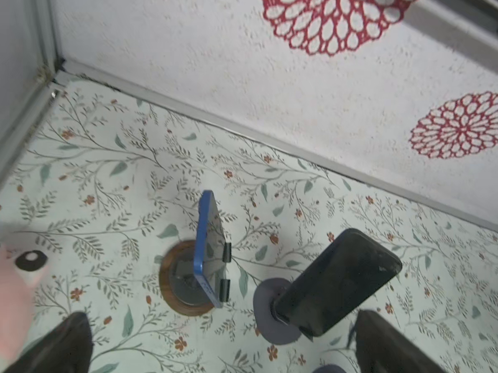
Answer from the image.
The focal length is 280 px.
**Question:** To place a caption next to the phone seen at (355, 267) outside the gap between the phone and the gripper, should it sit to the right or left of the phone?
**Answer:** Right.

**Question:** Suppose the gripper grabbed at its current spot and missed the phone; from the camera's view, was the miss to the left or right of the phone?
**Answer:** Left.

